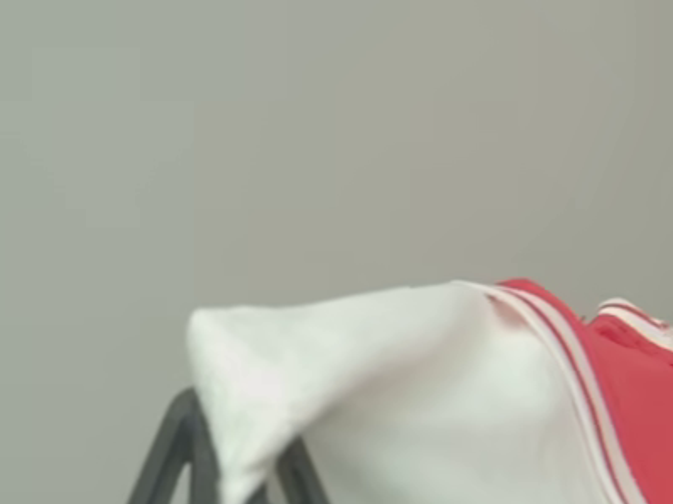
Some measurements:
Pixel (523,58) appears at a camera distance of three hundred ninety-three millimetres.
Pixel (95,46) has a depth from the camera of three hundred thirteen millimetres.
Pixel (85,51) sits three hundred twelve millimetres from the camera.
